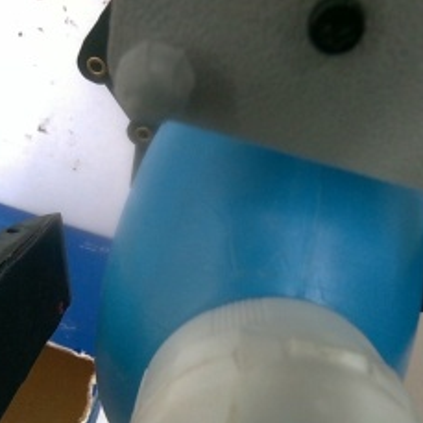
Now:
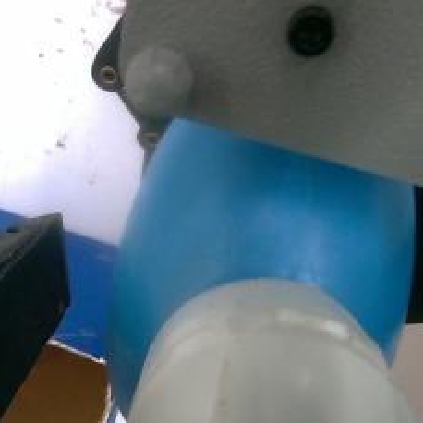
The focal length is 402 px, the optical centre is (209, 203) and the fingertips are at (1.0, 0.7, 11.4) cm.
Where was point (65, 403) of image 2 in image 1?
[46, 398]
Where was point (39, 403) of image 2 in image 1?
[21, 396]
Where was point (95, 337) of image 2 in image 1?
[76, 330]
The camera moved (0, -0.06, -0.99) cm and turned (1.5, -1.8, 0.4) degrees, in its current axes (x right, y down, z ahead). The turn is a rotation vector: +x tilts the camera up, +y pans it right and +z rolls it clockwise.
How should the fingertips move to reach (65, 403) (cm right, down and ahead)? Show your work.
Same point in image 1: (46, 398)
Lens distortion: small
With the camera's turn undone = (46, 398) rotated by (-1.5, 1.8, -0.4) degrees = (60, 410)
Disparity in y = 410 − 403 = 7 px, too small to triangulate
Depth ≈ 30.0 cm
Right of the camera ≈ -10.8 cm
Down from the camera ≈ 15.1 cm
From the fingertips = (right, down, depth) − fingertips = (-10.8, 15.1, 30.0) − (1.0, 0.7, 11.4) = (-11.8, 14.4, 18.6) cm
Between the fingers? no
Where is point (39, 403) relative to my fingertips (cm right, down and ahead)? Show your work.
Same point in image 1: (21, 396)
Lens distortion: small
With the camera's turn undone = (21, 396) rotated by (-1.5, 1.8, -0.4) degrees = (35, 408)
Disparity in y = 408 − 403 = 5 px, too small to triangulate
Depth ≈ 29.2 cm
Right of the camera ≈ -12.4 cm
Down from the camera ≈ 14.7 cm
From the fingertips = (right, down, depth) − fingertips = (-12.4, 14.7, 29.2) − (1.0, 0.7, 11.4) = (-13.4, 14.0, 17.8) cm
Between the fingers? no
